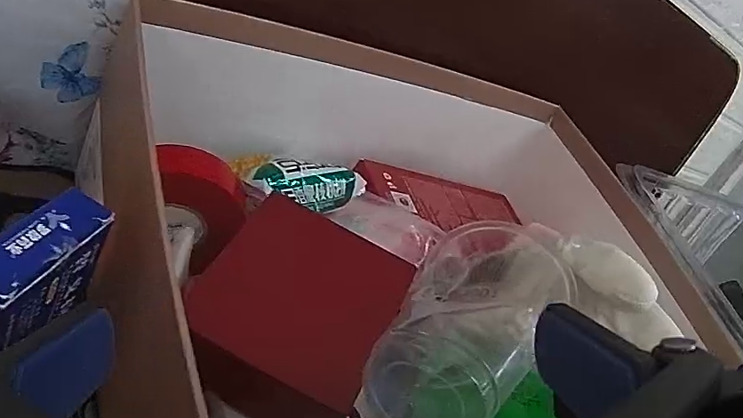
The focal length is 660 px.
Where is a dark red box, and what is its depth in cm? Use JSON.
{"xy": [289, 314], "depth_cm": 22.8}
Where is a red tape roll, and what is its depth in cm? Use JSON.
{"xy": [200, 185], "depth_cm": 29.3}
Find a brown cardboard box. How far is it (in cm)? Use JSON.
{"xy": [205, 77], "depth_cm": 33.3}
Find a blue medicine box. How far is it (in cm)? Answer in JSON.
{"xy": [27, 277], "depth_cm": 15.9}
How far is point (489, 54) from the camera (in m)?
0.405
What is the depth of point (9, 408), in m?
0.076
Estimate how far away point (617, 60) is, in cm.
44.6
